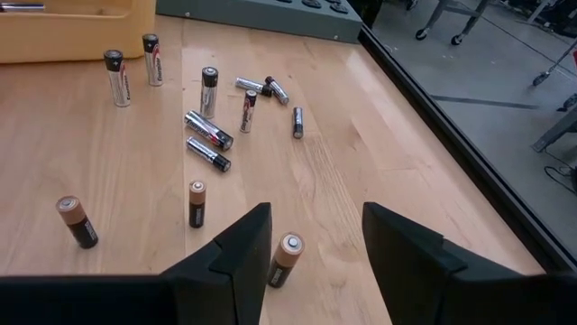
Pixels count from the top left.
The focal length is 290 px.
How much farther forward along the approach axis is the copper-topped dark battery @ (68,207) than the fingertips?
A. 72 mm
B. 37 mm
B
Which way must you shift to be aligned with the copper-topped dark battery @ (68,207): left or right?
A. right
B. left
B
